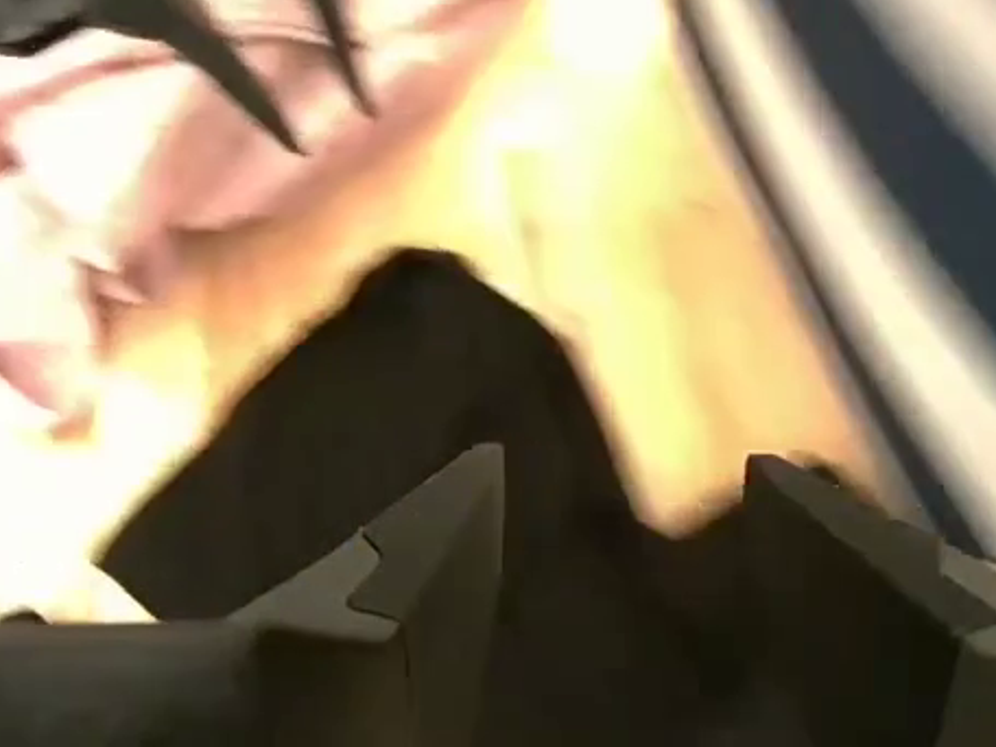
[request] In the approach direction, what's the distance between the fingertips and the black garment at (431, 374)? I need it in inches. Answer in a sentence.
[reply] The fingertips would draw even with the black garment at (431, 374) after a forward move of 8.7 in.
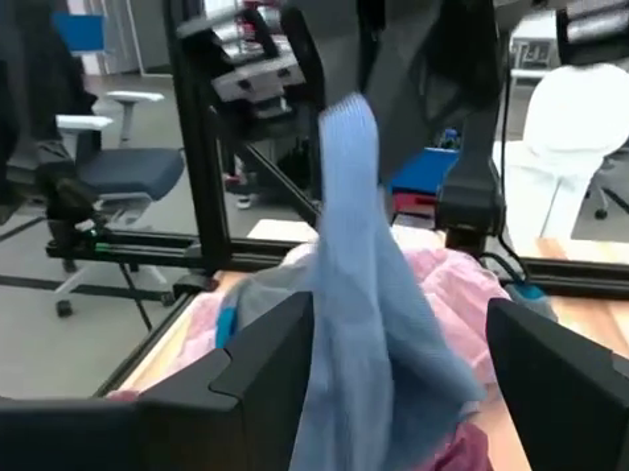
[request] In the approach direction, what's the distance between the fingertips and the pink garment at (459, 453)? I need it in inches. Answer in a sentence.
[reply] The fingertips would draw even with the pink garment at (459, 453) after a forward move of 6.4 in.
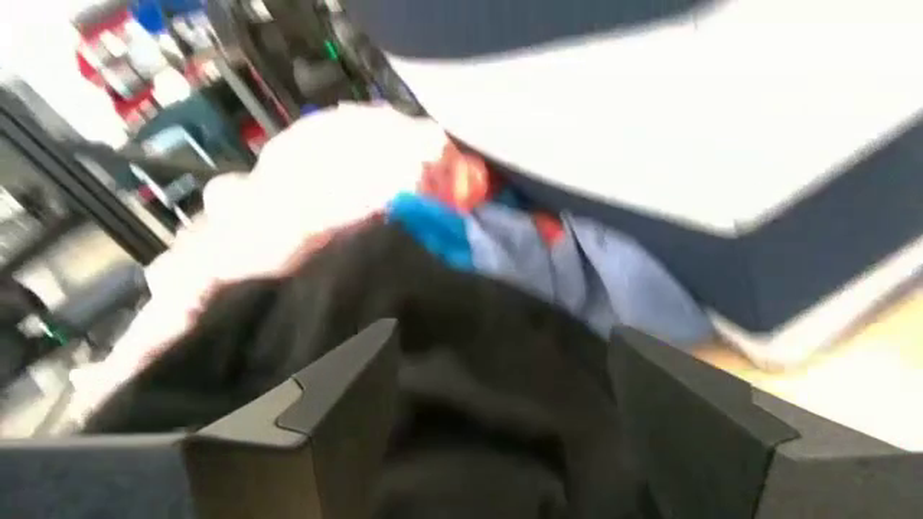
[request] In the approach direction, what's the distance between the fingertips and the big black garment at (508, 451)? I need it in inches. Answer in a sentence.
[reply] The fingertips would draw even with the big black garment at (508, 451) after a forward move of 1.1 in.
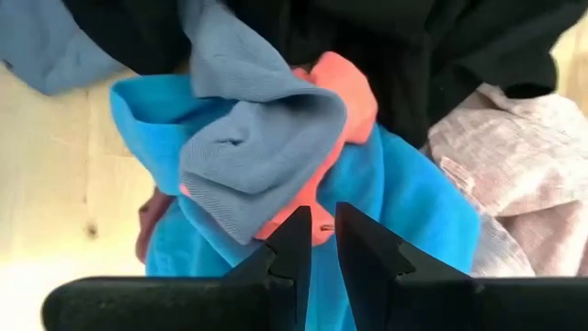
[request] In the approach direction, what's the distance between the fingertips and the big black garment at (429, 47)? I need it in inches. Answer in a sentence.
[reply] The fingertips would draw even with the big black garment at (429, 47) after a forward move of 3.5 in.
